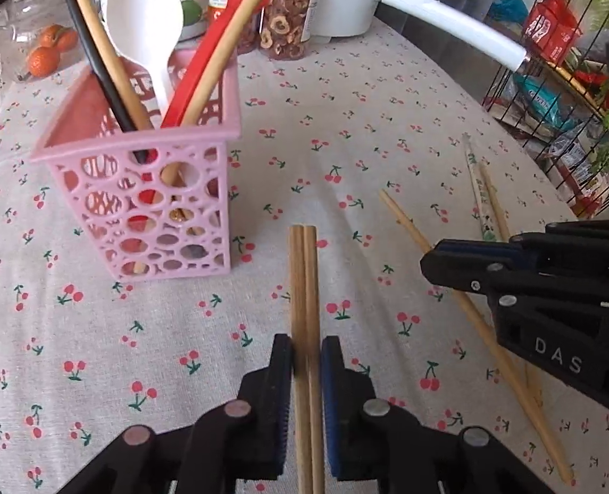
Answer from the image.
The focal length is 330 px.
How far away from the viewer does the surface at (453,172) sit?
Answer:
26.9 centimetres.
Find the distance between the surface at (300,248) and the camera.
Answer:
13.9 centimetres.
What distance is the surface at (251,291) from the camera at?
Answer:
17.6 centimetres.
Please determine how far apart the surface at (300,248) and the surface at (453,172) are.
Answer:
20.1 centimetres.
